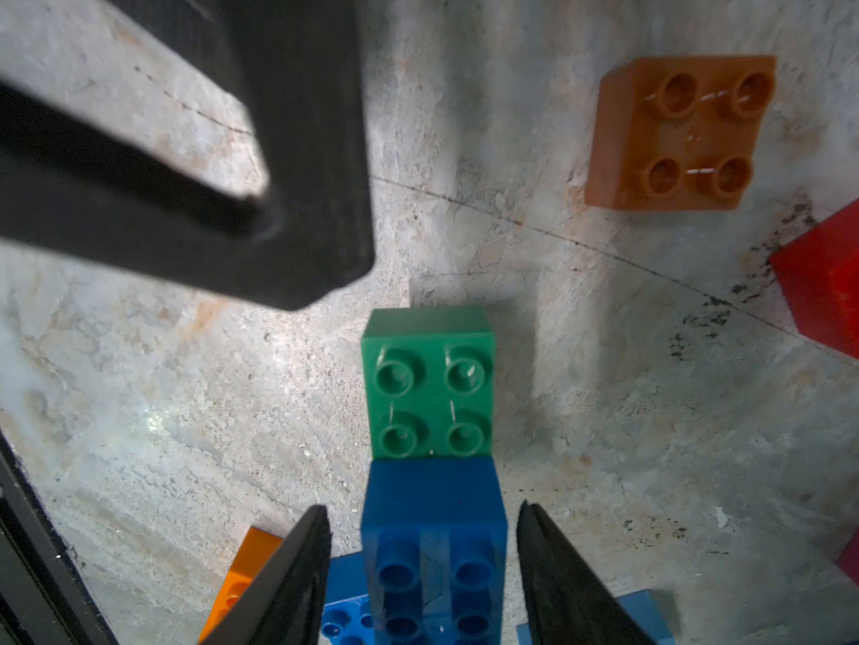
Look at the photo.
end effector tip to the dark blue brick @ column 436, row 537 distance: 0.8 in
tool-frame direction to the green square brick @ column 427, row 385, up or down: up
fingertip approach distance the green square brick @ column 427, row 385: 0.3 in
